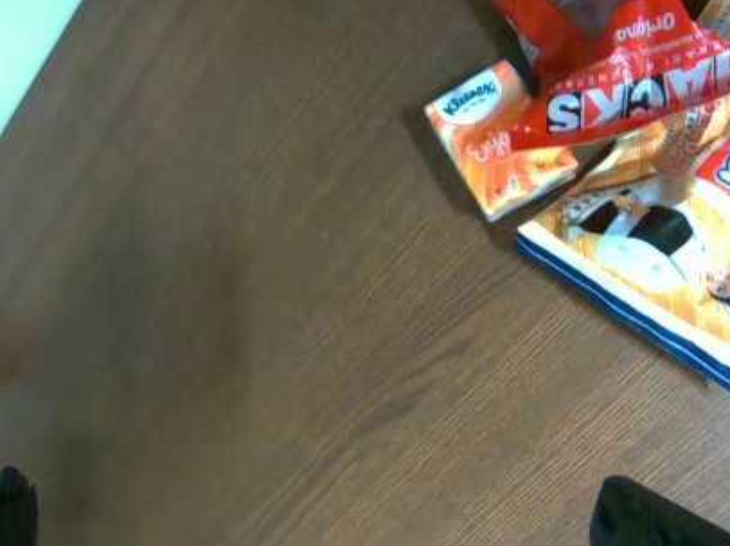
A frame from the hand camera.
The forward distance from the fingertips along the tool axis to the packet at pixel x=698, y=227 is 182 millimetres.
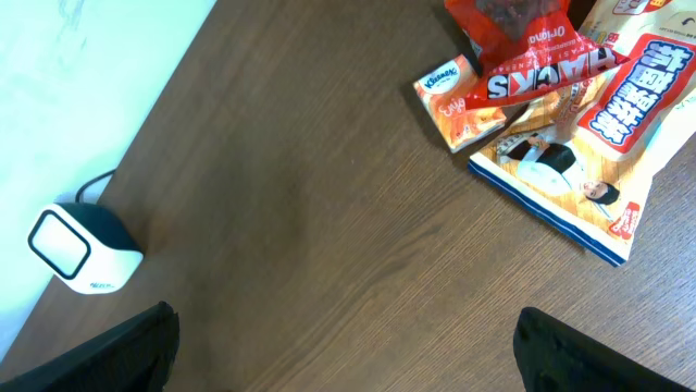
The forward distance from the fingertips along the tool axis to the packet at pixel x=579, y=156 is 182 millimetres.
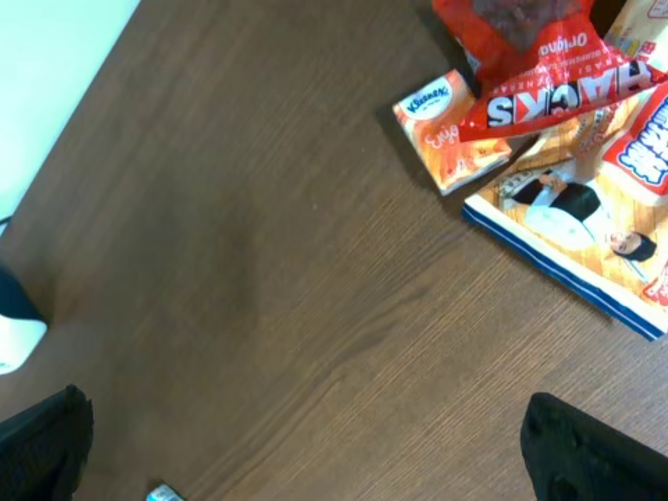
The forward distance from the fingertips along the tool axis to the packet at pixel x=430, y=112 is 261 millimetres.
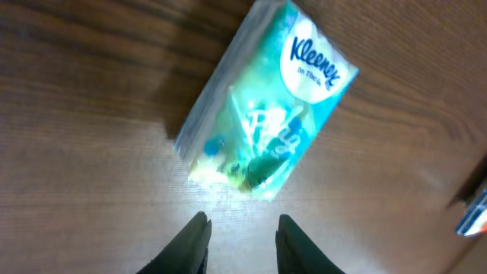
The forward distance from the fingertips along the tool axis to the packet at pixel x=283, y=76 is 19 millimetres.
